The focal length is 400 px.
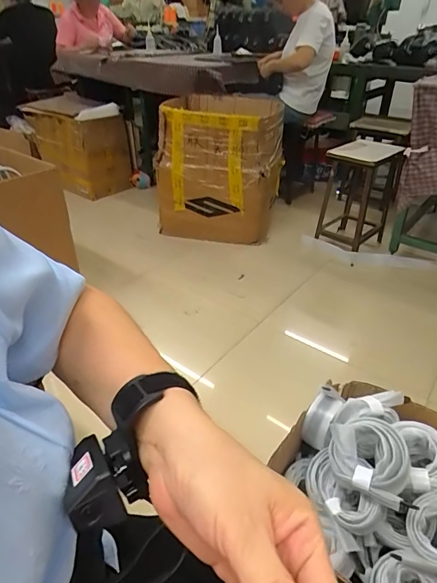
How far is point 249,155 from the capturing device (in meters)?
1.604

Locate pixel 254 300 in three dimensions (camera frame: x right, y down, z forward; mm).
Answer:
(151, 37, 1668)

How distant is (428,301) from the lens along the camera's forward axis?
61.42 inches

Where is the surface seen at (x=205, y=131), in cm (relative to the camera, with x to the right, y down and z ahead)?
(-5.0, -63.1, 157.9)

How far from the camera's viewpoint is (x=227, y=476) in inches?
7.90

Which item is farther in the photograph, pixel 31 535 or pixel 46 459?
pixel 46 459

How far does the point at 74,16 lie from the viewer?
214.0cm

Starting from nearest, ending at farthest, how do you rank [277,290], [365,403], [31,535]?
[31,535] < [365,403] < [277,290]

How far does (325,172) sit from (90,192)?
4.412 ft

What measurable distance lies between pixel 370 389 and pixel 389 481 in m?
0.229

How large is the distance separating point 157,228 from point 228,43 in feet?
3.472

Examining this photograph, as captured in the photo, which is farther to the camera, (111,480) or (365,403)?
(365,403)

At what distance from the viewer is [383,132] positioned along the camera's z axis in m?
2.050

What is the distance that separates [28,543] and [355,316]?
1517 millimetres

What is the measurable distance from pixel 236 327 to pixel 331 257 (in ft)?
1.723

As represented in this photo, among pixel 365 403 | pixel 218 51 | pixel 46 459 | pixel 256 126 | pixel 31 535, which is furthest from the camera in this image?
pixel 218 51

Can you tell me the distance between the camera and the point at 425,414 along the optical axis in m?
0.755

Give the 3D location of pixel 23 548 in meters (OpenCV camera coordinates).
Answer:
(-0.100, 0.131, 0.204)

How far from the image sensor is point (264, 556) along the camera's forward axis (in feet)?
0.589

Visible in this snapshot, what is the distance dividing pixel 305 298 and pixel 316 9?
1.021 m

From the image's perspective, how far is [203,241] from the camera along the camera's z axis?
1819 mm

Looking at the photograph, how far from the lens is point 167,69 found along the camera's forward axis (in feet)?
6.198
